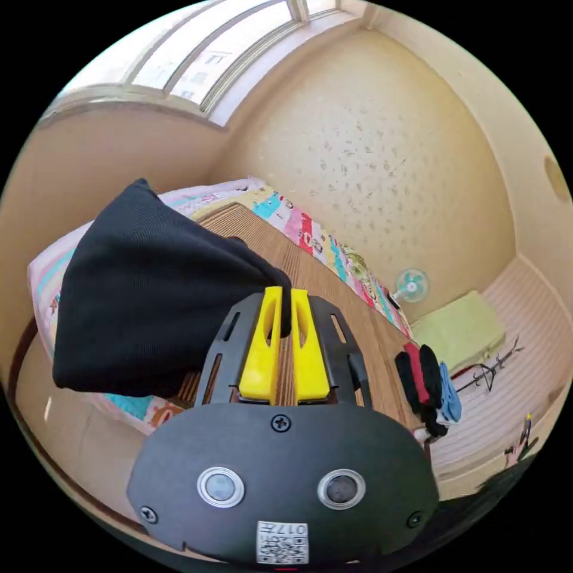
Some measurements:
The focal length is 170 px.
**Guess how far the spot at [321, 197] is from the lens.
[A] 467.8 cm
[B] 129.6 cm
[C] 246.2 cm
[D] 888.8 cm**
B

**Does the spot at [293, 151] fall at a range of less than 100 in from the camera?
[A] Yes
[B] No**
A

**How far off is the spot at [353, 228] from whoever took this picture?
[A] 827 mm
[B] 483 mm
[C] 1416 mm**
C

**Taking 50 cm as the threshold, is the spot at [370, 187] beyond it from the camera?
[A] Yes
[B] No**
A

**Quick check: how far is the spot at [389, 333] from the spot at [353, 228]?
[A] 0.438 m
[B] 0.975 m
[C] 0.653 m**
B

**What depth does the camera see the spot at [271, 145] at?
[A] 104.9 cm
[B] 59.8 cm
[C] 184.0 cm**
A

